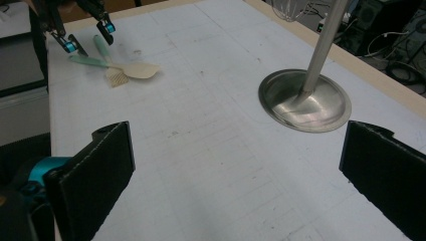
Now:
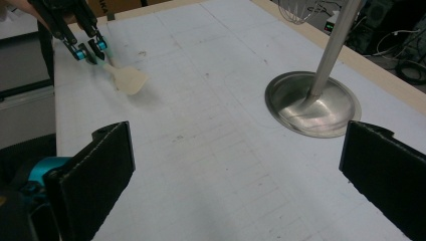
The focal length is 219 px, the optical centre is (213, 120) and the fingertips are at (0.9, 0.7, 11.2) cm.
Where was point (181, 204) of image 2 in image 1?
[177, 197]
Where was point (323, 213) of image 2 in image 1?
[315, 204]
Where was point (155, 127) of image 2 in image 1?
[150, 123]
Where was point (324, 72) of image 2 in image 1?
[315, 69]
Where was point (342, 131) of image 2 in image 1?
[333, 126]
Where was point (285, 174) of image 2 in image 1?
[279, 167]
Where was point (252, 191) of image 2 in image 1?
[246, 184]
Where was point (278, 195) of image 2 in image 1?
[272, 187]
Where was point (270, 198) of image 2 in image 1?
[264, 190]
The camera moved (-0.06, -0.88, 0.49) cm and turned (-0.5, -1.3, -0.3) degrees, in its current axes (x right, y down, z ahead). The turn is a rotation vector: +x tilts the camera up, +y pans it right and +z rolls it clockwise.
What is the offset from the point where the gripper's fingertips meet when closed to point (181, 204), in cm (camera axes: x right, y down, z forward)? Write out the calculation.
In image 1: (177, 197)
Lens distortion: small, but the parallax is too slight for a reliable depth
Estimated depth ≈ 25.3 cm
Right of the camera = (x - centre x) × depth / focal length = (181 - 213) × 25.3 / 219 = -3.7 cm
Down from the camera = (y - centre y) × depth / focal length = (204 - 120) × 25.3 / 219 = 9.7 cm
From the fingertips = (right, down, depth) - fingertips = (-3.7, 9.7, 25.3) - (0.9, 0.7, 11.2) = (-4.6, 9.0, 14.1) cm
Between the fingers? no
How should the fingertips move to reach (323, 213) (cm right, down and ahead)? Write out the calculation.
In image 1: (315, 204)
Lens distortion: small
Corrected for the turn = (315, 204) rotated by (0.5, 1.3, 0.3) degrees = (320, 203)
Disparity in y = 203 - 213 = -10 px
Pixels from centre = 203 - 120 = 83 px
Depth = (focal length × move down - pixels from centre × move ahead) / disparity = (219 × (-0.88) - 83 × 0.49) / (-10) = (-192.72 - 40.67) / (-10) = -233.39 / (-10) = 23.3 cm
Right of the camera ≈ 11.7 cm
Down from the camera ≈ 10.1 cm
From the fingertips = (right, down, depth) - fingertips = (11.7, 10.1, 23.3) - (0.9, 0.7, 11.2) = (10.8, 9.4, 12.1) cm
Between the fingers? no
